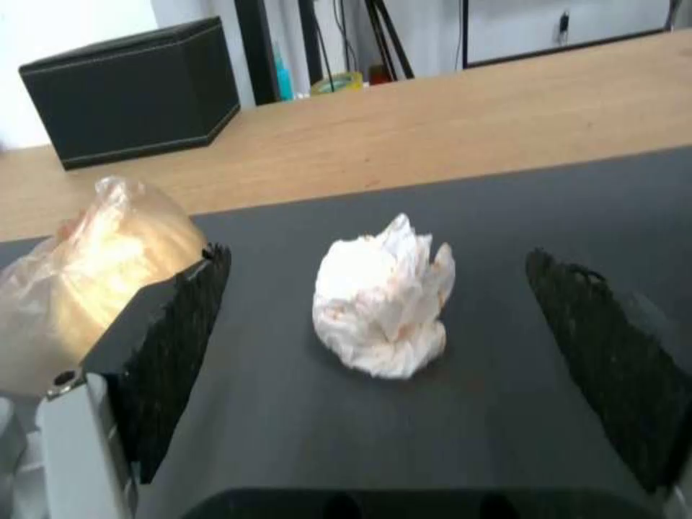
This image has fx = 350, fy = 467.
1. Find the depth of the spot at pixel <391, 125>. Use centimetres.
36.9 centimetres
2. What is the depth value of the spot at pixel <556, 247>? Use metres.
0.194 metres
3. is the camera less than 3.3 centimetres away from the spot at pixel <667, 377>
no
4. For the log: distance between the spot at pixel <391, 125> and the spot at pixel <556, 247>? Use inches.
8.4 inches
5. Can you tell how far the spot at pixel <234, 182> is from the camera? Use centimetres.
33.2 centimetres
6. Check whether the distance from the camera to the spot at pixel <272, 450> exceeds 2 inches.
yes
